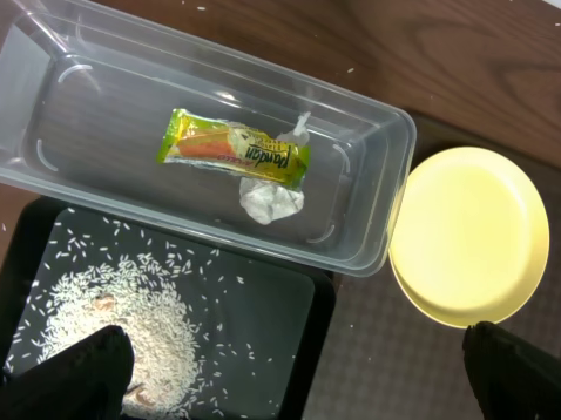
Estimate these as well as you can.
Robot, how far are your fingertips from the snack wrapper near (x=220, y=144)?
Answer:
approx. 26.7 centimetres
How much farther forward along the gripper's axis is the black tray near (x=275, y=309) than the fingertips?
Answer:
approx. 22.2 centimetres
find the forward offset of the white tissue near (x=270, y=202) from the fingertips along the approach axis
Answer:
approx. 24.0 centimetres
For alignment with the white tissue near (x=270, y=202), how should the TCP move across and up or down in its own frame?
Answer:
2.2 centimetres left and 7.3 centimetres down
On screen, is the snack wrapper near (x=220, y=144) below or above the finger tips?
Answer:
above
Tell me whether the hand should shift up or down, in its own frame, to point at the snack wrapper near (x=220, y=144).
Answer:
down
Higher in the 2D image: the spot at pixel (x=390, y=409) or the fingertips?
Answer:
the fingertips
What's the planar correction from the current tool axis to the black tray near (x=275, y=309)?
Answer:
1.9 centimetres left and 18.0 centimetres down
